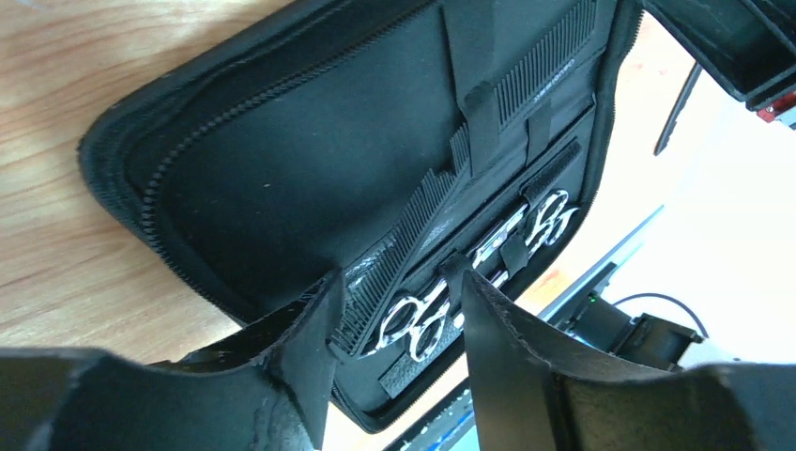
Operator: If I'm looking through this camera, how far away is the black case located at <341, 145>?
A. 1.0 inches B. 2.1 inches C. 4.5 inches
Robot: C.
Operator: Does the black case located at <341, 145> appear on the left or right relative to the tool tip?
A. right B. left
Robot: B.
